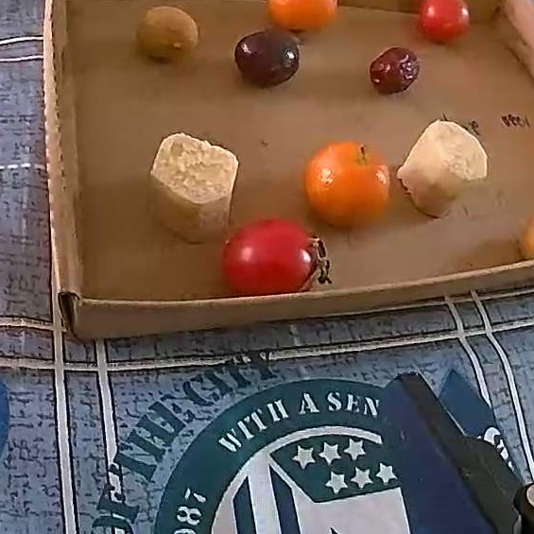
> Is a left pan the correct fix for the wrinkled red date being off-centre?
no
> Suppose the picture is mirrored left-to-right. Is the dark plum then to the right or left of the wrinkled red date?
right
